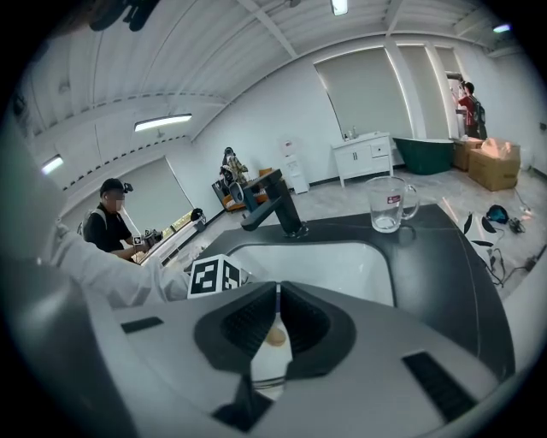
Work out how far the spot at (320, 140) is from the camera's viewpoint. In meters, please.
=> about 2.32 m
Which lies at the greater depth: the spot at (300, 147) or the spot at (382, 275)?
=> the spot at (300, 147)
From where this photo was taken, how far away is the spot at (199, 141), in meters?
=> about 3.18 m
